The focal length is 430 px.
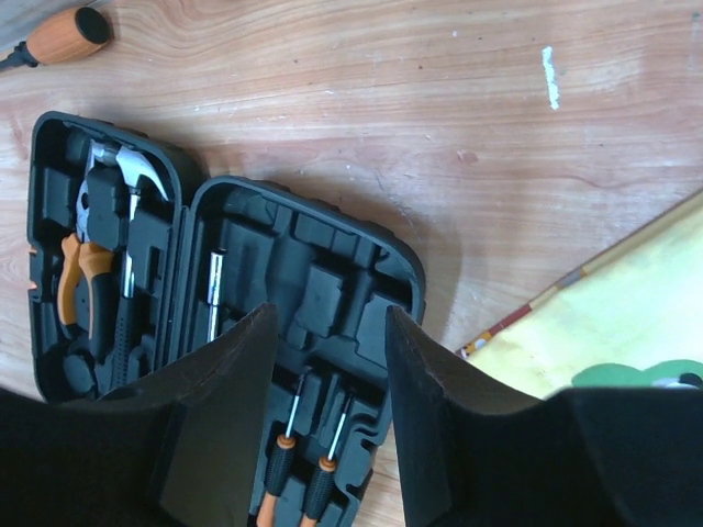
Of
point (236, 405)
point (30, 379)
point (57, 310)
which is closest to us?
point (236, 405)

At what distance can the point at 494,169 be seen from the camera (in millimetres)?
201

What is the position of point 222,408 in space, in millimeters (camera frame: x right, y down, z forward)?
(-25, 30, 85)

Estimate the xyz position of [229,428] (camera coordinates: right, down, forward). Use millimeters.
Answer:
(-25, 35, 90)

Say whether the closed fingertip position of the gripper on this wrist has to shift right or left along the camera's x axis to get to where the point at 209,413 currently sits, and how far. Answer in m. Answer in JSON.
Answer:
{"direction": "left", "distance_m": 0.019}

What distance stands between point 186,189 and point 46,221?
0.148m

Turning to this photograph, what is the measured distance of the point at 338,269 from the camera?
22.5 cm

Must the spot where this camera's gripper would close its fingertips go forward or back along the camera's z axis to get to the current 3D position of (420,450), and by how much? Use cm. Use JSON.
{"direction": "back", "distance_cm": 6.9}

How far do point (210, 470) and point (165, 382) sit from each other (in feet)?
0.060

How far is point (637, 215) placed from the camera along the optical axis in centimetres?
18.0

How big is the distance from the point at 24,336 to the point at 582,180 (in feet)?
1.611

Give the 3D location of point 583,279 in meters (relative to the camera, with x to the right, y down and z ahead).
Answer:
(0.104, 0.008, 0.187)

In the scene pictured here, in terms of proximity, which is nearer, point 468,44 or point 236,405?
point 236,405

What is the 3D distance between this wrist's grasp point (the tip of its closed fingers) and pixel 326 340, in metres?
0.100

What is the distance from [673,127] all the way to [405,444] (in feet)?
0.547

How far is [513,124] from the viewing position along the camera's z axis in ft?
0.635

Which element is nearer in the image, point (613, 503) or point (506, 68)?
point (613, 503)

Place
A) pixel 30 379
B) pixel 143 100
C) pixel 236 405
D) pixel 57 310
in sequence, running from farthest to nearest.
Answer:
pixel 30 379 → pixel 57 310 → pixel 143 100 → pixel 236 405

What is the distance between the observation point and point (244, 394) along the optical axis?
0.102 m

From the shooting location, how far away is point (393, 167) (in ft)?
0.727

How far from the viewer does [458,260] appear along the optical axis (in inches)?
8.55

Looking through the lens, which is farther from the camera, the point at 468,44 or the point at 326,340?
the point at 326,340

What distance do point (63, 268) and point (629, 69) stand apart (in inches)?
14.80

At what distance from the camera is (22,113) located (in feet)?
1.124

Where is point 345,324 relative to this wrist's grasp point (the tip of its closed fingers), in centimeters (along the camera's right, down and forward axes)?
(0.5, 1.5, 8.3)

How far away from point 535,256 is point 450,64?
99 millimetres

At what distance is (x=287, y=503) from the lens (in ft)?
0.883
